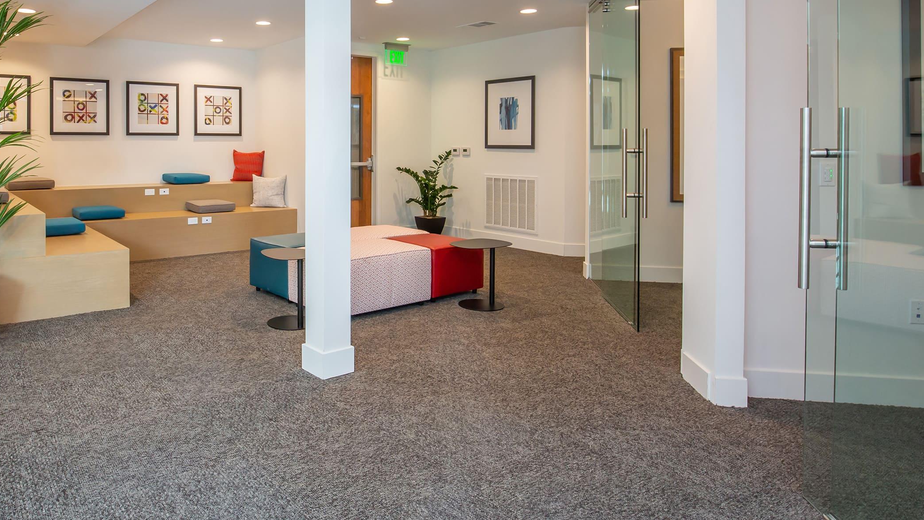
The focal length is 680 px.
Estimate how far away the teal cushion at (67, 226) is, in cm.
564.3
